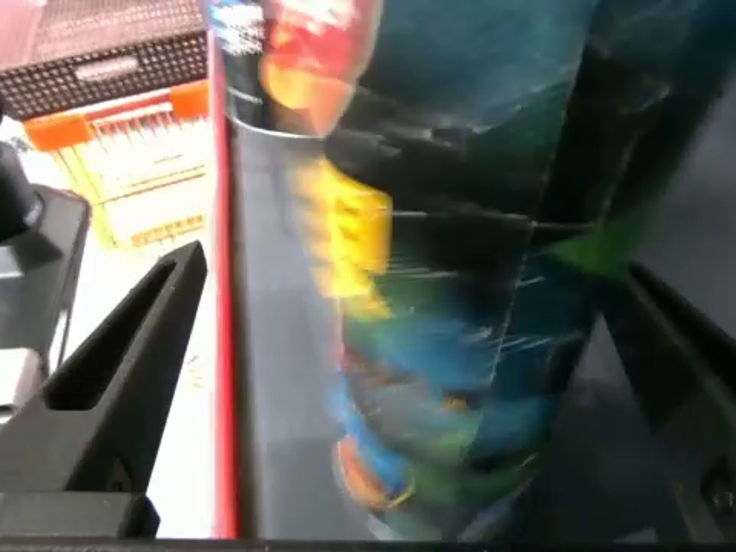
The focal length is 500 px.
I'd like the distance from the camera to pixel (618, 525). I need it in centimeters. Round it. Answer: 17 centimeters.
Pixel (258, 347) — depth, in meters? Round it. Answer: 0.22 meters.
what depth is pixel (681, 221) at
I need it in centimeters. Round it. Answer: 27 centimeters.
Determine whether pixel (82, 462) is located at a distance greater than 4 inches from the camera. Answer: No.
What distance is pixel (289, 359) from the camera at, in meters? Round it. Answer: 0.22 meters.
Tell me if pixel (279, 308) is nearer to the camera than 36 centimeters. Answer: Yes.
